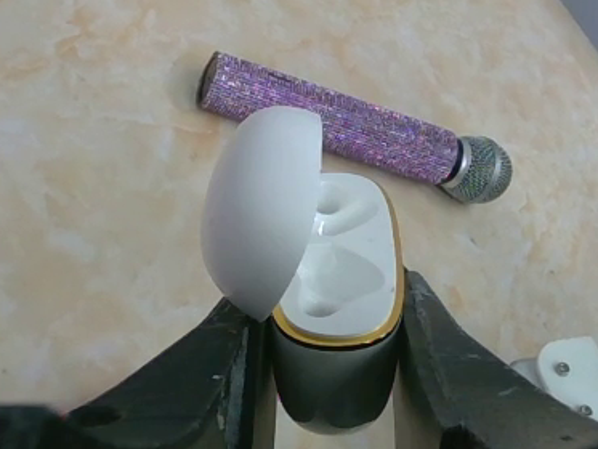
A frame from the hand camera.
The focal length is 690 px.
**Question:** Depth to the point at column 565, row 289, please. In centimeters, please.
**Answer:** about 54.9cm

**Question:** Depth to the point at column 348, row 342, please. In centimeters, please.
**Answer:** about 10.8cm

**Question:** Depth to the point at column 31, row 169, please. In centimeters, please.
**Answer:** about 37.0cm

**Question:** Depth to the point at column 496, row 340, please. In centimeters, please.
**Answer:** about 48.5cm

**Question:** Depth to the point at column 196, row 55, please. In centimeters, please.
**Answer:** about 46.3cm

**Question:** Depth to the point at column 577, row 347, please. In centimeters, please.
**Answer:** about 29.2cm

